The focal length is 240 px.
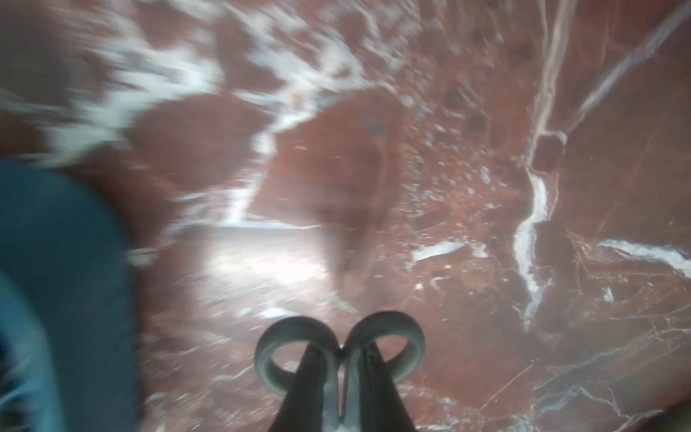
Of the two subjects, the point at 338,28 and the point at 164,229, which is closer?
the point at 338,28

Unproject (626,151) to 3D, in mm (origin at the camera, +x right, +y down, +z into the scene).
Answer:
(163, -32, 137)

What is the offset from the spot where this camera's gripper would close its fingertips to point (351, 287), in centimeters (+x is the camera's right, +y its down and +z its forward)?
(0.8, -0.4, 6.6)

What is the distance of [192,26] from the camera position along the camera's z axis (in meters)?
0.111

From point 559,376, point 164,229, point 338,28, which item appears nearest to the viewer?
point 338,28

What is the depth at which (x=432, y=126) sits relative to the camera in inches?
5.08

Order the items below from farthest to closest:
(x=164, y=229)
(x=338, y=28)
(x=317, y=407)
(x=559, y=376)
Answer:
(x=559, y=376) → (x=164, y=229) → (x=338, y=28) → (x=317, y=407)

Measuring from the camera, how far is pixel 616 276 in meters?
0.166

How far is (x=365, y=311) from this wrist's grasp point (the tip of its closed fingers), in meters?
0.076

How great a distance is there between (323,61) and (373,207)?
0.076 meters

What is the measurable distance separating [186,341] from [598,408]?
13.67 inches

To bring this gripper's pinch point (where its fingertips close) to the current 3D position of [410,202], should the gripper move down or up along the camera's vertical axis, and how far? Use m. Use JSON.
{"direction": "up", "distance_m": 0.056}

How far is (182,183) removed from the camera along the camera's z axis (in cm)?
13.5

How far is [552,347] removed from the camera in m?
0.186

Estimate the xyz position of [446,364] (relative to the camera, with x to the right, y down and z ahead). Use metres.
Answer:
(0.083, 0.109, 0.188)

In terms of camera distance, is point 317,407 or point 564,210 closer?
point 317,407

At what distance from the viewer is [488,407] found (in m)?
0.207

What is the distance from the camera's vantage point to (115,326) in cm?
13.6

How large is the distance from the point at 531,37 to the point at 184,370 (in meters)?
0.288

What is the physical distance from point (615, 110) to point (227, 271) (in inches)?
9.31

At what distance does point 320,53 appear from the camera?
116 millimetres

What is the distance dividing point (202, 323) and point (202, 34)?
0.527 ft

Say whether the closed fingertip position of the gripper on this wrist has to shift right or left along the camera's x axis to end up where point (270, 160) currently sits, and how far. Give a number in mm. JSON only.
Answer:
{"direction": "left", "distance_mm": 38}

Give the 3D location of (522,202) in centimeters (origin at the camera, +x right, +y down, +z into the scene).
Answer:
(10.9, -0.5, 14.5)

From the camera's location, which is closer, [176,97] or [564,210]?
[176,97]

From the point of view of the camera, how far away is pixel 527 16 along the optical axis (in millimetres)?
114

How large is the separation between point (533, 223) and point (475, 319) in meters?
0.073
